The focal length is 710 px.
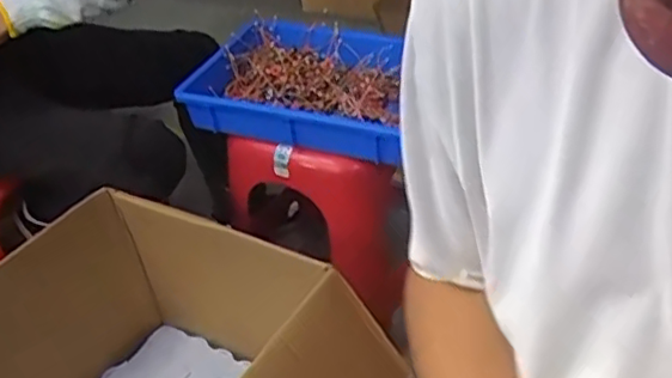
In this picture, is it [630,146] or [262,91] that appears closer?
[630,146]

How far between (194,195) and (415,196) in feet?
4.17

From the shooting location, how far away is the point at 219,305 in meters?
1.42

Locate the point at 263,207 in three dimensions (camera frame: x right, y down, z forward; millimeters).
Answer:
(-167, 43, 1645)

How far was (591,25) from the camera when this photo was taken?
0.26 m

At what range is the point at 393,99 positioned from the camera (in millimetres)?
1293

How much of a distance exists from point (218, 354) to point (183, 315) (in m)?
0.10

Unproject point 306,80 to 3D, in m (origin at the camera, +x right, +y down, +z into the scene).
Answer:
(-0.056, -0.207, 1.365)

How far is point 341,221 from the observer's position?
126.9 centimetres

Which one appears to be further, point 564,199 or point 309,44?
point 309,44

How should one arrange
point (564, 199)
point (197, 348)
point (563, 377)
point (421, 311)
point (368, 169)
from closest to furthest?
point (564, 199) → point (563, 377) → point (421, 311) → point (368, 169) → point (197, 348)

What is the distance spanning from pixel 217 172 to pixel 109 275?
0.34 metres

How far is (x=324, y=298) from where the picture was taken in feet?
3.28

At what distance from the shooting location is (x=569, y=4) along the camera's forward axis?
0.877 ft

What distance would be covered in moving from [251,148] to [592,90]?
3.573ft

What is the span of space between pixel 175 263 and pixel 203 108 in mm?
303

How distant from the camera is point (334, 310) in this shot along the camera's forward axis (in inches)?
39.92

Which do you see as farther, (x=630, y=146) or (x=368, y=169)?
(x=368, y=169)

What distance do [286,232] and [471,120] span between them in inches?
58.00

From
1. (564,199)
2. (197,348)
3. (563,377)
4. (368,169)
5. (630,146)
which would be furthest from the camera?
(197,348)

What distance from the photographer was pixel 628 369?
318 mm

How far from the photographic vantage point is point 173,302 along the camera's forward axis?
1386 millimetres

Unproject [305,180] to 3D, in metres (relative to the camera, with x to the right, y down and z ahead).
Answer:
(-0.054, -0.016, 1.268)
